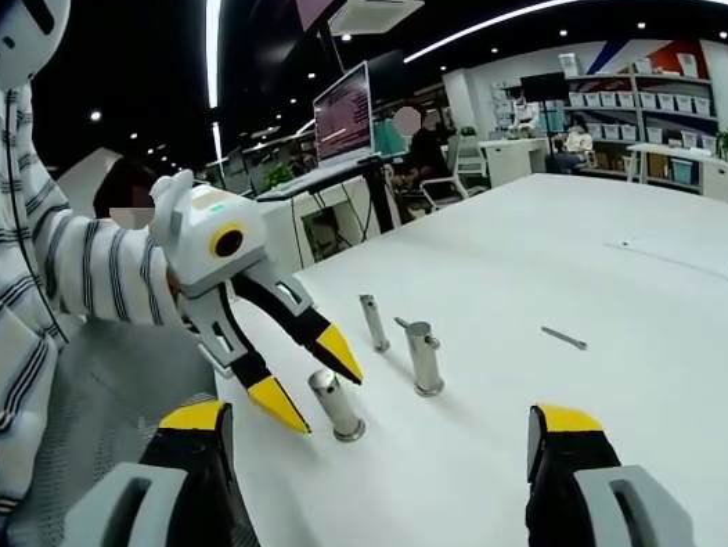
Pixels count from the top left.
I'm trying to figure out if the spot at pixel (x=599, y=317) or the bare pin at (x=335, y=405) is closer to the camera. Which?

the bare pin at (x=335, y=405)

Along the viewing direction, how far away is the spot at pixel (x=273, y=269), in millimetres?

approx. 232 mm

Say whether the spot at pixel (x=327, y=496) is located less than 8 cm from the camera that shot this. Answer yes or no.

no

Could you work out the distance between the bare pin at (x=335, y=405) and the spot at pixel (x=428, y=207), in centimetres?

approx. 215.7 cm

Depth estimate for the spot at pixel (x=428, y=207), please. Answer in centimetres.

approx. 219.6 cm

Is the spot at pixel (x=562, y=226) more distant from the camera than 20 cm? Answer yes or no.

yes

